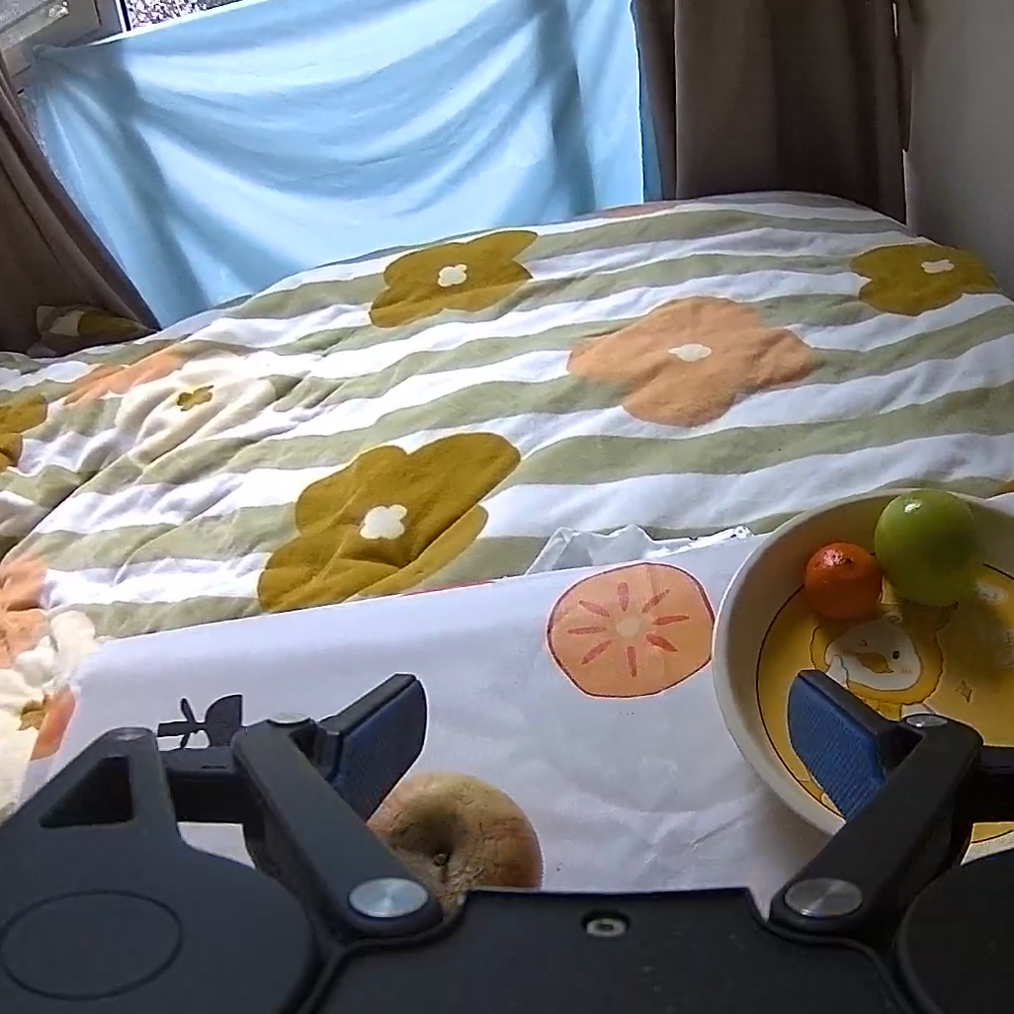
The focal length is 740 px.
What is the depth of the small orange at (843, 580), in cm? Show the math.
Actual span ≈ 3.6 cm
Edges: (843, 543), (843, 620)
Span in the image = 620 - 543 = 77 px
Depth = focal length · actual span / span in the image = 740 · 3.6 / 77 = 34.6 cm
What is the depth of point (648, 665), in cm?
34.0
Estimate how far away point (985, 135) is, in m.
1.011
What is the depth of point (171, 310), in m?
1.452
